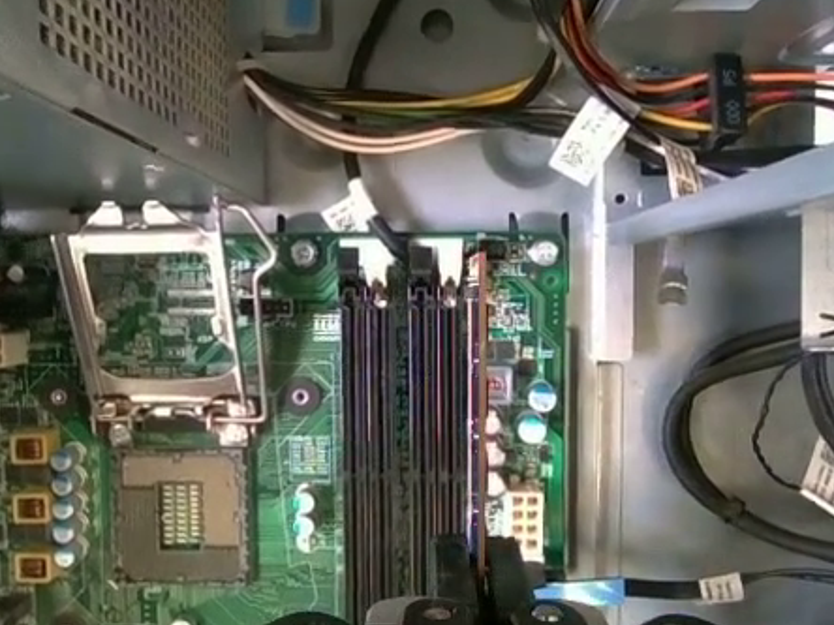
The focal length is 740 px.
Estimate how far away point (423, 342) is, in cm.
21.9
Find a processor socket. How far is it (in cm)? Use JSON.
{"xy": [171, 518], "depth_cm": 22.7}
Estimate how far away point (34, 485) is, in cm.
22.5
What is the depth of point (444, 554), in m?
0.150
